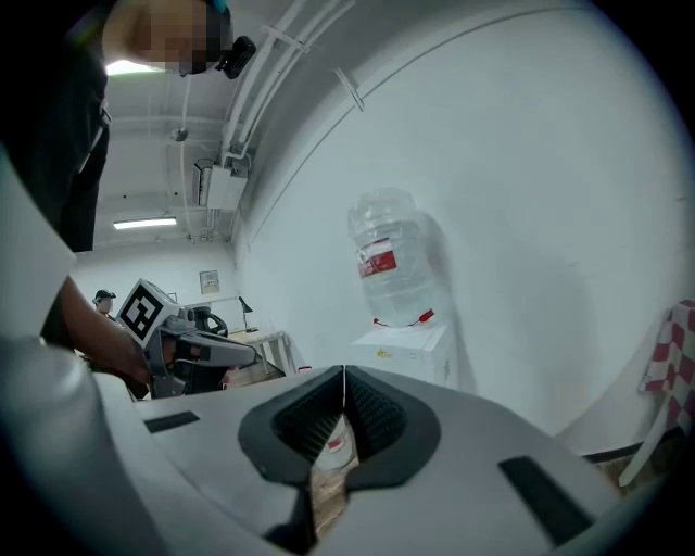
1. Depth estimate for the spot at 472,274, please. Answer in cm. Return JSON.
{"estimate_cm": 45.4}
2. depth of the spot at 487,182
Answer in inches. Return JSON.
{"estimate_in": 14.6}
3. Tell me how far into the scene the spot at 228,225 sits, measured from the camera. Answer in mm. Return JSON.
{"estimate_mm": 2892}
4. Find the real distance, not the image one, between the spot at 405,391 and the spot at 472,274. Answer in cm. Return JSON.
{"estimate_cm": 53.9}
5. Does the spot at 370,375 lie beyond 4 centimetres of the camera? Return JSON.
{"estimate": true}
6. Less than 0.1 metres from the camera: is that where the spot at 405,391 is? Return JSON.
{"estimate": true}
